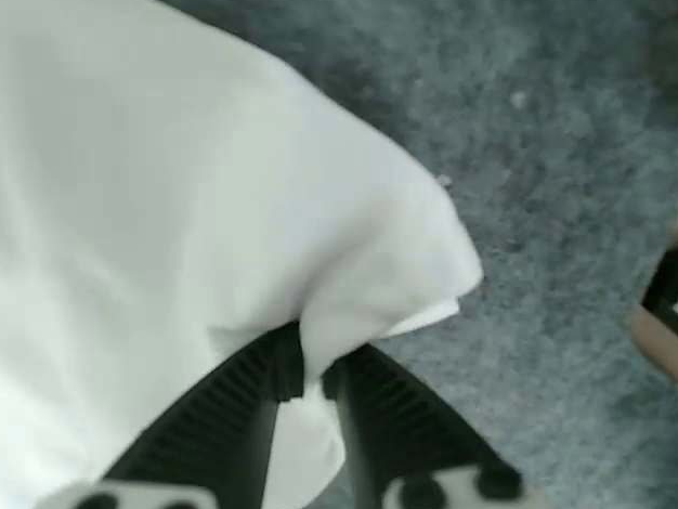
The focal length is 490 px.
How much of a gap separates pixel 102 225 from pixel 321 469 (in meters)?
0.12

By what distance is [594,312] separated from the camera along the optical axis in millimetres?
125

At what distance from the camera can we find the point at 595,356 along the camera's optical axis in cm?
13.2

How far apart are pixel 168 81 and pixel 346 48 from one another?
2.06 inches

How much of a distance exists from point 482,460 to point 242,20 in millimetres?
105

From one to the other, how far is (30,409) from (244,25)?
15.0 centimetres

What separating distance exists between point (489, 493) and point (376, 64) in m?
0.09

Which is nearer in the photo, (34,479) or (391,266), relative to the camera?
(391,266)

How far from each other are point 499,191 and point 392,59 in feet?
0.12

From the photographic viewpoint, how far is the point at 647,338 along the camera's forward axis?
0.425 feet

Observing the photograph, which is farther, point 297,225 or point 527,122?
point 297,225

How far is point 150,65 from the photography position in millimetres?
122

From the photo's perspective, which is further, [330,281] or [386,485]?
[330,281]

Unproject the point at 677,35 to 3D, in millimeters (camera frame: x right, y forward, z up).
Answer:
(67, 96, 43)

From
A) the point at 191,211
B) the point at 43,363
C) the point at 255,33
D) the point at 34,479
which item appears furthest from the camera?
the point at 34,479

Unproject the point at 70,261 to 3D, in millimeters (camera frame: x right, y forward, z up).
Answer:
(-80, 146, -2)

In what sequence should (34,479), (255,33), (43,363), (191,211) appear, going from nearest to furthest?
(255,33), (191,211), (43,363), (34,479)

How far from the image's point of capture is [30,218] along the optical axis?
13.9 centimetres

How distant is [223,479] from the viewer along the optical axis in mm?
110

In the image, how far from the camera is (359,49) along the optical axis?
3.78 inches

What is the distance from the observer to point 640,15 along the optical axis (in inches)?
3.71

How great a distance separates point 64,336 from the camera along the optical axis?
157 mm

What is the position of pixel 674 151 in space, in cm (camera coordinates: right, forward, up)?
(7.2, 10.6, 2.2)
